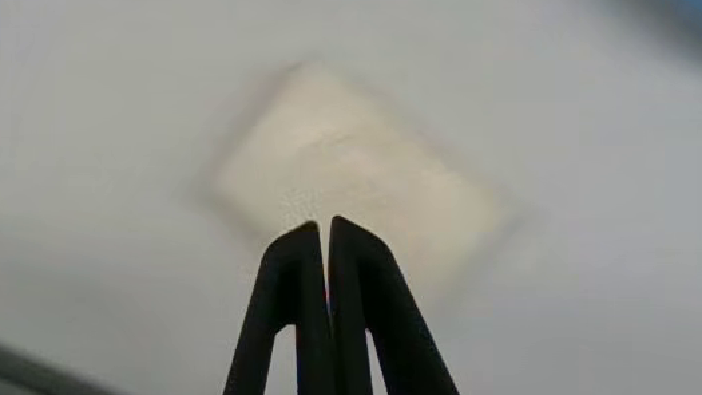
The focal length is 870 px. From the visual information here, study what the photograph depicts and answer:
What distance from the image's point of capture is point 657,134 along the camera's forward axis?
0.360 meters

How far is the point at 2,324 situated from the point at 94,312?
40 mm

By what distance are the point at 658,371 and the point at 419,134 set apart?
0.132m

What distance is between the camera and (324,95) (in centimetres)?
35.5

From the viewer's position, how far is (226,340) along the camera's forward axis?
346mm

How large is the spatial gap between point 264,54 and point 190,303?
106 mm

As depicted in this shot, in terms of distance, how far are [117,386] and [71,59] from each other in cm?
13.8

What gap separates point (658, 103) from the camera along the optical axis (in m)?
0.361

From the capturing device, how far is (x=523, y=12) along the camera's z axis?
1.194 feet

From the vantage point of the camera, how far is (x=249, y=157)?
0.352m

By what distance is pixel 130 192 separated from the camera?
0.352 meters

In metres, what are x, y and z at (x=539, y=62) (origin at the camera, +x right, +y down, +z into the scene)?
(0.073, -0.052, 0.362)

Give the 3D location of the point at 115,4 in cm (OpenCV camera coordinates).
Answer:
(-9.9, -8.0, 36.1)

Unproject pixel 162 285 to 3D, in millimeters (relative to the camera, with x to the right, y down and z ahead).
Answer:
(-78, 36, 348)

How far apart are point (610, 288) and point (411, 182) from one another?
0.290ft

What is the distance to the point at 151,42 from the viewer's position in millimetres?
359

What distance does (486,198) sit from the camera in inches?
14.00
